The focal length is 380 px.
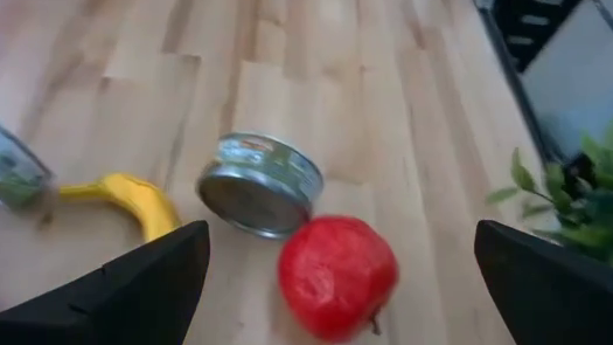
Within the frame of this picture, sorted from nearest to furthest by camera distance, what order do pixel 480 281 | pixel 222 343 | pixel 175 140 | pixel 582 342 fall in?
pixel 582 342
pixel 222 343
pixel 480 281
pixel 175 140

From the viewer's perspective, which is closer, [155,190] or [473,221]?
[155,190]

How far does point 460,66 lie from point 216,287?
15.28 inches

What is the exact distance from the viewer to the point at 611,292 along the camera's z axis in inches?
2.57

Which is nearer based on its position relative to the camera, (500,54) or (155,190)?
(155,190)

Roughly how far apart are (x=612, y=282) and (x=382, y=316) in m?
0.235

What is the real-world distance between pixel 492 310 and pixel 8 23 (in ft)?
1.778

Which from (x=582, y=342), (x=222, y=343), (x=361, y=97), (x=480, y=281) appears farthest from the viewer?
(x=361, y=97)

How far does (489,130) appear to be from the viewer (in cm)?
41.3

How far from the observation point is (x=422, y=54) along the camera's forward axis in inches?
18.55

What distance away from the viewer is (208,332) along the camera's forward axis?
26.4 cm

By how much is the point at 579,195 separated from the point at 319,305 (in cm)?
20.2

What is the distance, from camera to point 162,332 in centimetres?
8.0

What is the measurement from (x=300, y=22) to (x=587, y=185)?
1.151 ft

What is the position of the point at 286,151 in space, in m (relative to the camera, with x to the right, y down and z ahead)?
(-0.013, -0.014, 0.253)

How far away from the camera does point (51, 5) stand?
16.58 inches

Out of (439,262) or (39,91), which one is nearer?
(439,262)

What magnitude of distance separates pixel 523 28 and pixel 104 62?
0.726 metres

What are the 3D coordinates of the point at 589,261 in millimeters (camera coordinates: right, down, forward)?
(61, 19, 80)

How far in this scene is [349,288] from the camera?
0.223m

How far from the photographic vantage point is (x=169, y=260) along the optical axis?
0.082 meters

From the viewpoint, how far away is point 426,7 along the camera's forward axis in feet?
1.753

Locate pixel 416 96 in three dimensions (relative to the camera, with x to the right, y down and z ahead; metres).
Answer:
(0.125, -0.086, 0.427)
